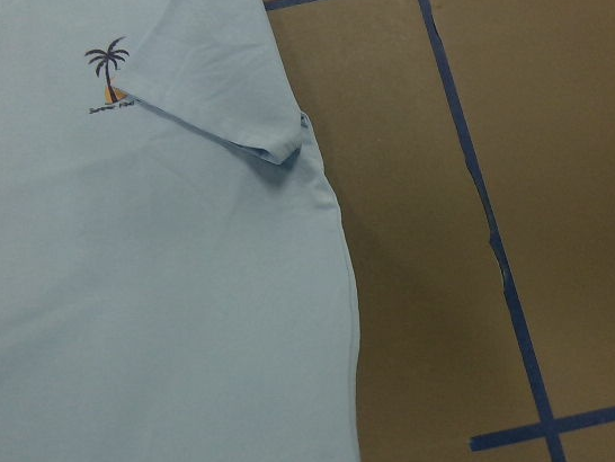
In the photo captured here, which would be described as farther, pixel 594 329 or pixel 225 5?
pixel 225 5

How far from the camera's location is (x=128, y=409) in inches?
15.66

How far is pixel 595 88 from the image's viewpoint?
436mm

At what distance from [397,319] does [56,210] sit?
0.967 feet

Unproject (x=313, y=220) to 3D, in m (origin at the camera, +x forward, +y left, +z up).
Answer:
(0.424, -0.005, 0.009)

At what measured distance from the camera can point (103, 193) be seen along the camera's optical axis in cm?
44.3

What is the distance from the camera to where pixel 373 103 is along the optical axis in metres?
0.45

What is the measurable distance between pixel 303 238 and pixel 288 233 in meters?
0.01

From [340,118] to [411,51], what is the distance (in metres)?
0.09

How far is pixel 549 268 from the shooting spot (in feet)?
1.32

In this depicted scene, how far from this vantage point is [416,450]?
377mm

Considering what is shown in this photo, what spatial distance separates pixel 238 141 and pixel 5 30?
252mm

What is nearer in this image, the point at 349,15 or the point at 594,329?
the point at 594,329

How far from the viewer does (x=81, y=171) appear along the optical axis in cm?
44.9

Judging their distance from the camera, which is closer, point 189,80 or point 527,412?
point 527,412

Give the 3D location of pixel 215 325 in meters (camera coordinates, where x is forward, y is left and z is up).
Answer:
(0.409, 0.072, -0.074)

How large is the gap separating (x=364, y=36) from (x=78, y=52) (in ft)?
0.85

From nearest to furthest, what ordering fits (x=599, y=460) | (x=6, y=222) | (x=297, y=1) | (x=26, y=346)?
(x=599, y=460) < (x=26, y=346) < (x=6, y=222) < (x=297, y=1)

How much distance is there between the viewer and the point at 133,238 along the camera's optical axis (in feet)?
1.42

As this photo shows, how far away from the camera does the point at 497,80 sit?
17.50 inches

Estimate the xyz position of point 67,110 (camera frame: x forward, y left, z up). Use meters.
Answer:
(0.465, 0.212, 0.106)

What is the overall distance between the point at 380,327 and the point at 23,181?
12.77 inches

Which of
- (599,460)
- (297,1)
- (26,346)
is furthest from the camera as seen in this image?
(297,1)
